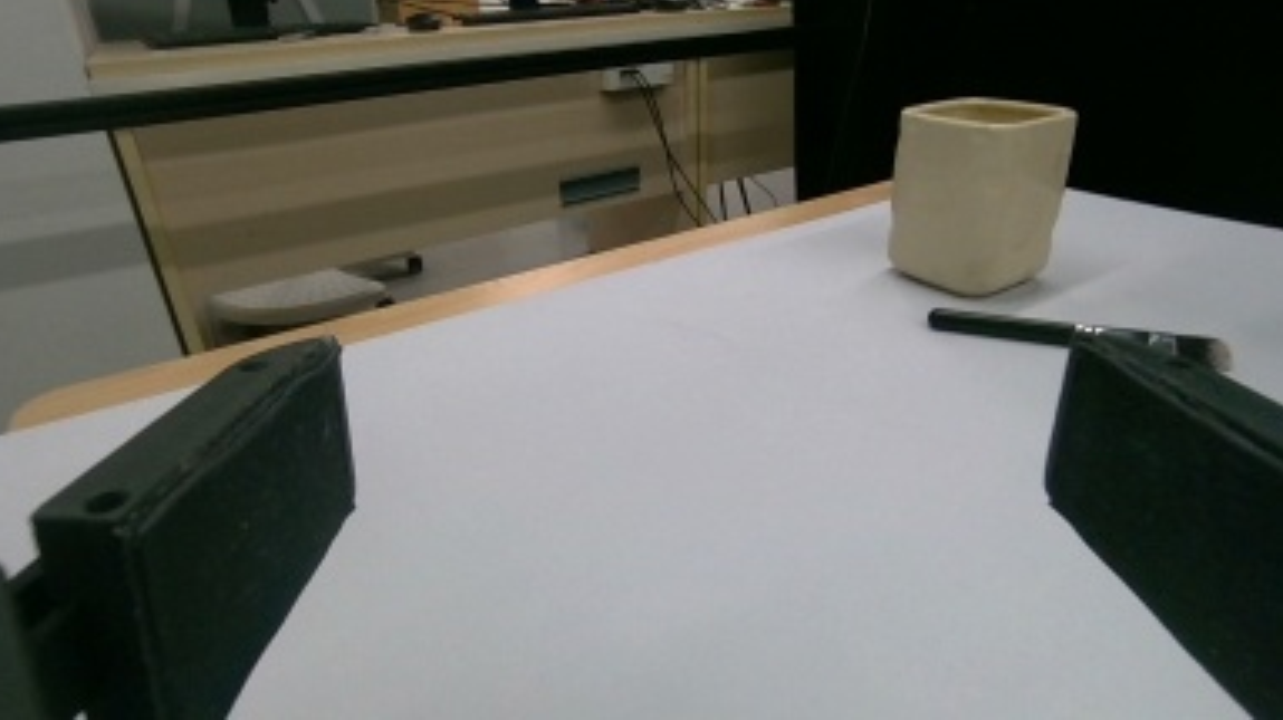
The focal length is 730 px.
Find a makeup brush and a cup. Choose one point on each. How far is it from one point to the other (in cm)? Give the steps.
Makeup brush: at (1030, 329), depth ~ 39.6 cm
Cup: at (986, 145), depth ~ 41.0 cm
Difference across the image ~ 10.5 cm
Depth difference = 41.0 - 39.6 = 1.4 cm
Total distance = sqrt(difference across the image**2 + depth difference**2) = sqrt(10.5**2 + 1.4**2) = 10.6 cm
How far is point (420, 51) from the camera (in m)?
1.336
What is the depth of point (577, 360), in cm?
40.8
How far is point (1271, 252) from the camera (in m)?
0.493
